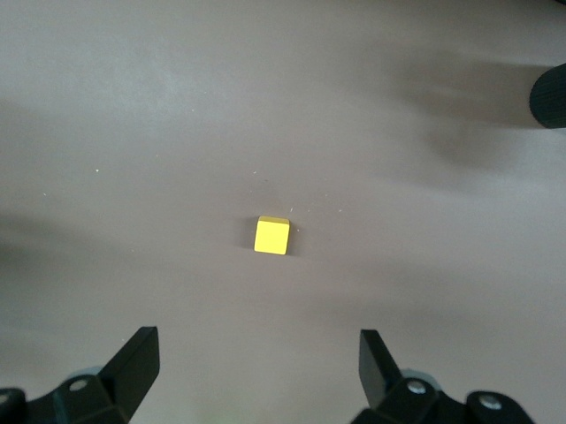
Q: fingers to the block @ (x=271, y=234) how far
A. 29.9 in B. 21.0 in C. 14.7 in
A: C
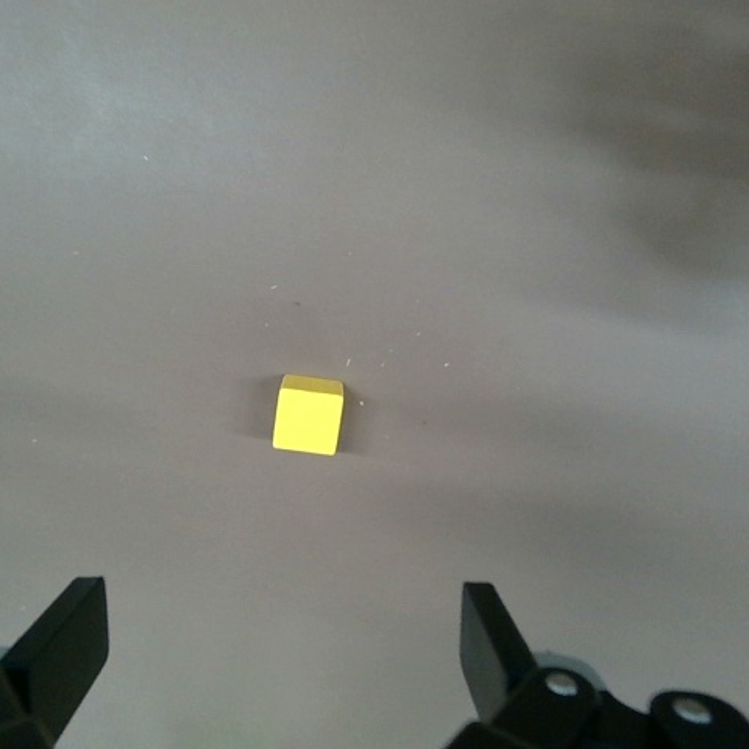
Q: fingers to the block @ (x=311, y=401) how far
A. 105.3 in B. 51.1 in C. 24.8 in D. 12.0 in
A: D
